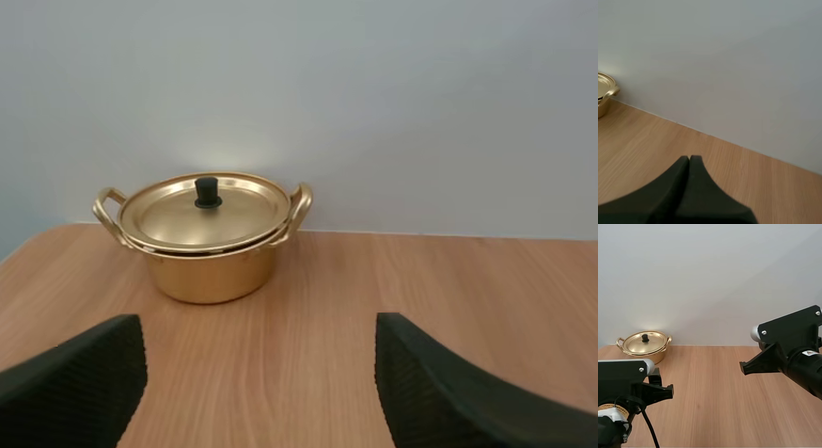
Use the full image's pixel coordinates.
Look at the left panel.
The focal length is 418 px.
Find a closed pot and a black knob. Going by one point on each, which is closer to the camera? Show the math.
Closed pot: pixel (209, 239), depth ≈ 36.7 cm
Black knob: pixel (208, 192), depth ≈ 40.3 cm
Comparison: 36.7 < 40.3
Closer: closed pot
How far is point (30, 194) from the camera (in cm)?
52.8
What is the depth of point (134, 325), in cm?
11.5
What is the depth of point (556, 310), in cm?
39.9
